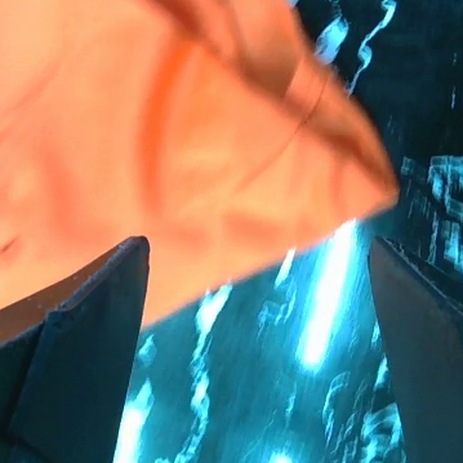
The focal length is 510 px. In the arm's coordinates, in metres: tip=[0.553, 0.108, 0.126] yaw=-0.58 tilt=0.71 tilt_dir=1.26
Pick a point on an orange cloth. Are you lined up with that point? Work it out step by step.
Orange cloth: pixel (98, 98)
Going straight down, the gripper lands at: (308, 182)
Gap right in the picture ≈ -0.111 m
Gap up in the picture ≈ 0.041 m
Picture right, in the arm's axes = (cos(yaw), sin(yaw)) = (cos(-0.58), sin(-0.58)) = (0.836, -0.548)
Picture up, in the arm's axes = (-sin(yaw), cos(yaw)) = (0.548, 0.836)
Move = gap right × picture right + gap up × picture up = -0.111 × (0.836, -0.548) + 0.041 × (0.548, 0.836) = (-0.070, 0.095) m
Goal = tip + move = (0.553, 0.108) + (-0.070, 0.095) = (0.483, 0.203) m
Distance to move = √((-0.070)² + 0.095²) = 0.118 m
Lined up (within 0.02 m)? 0.118 ≥ 0.02, so no
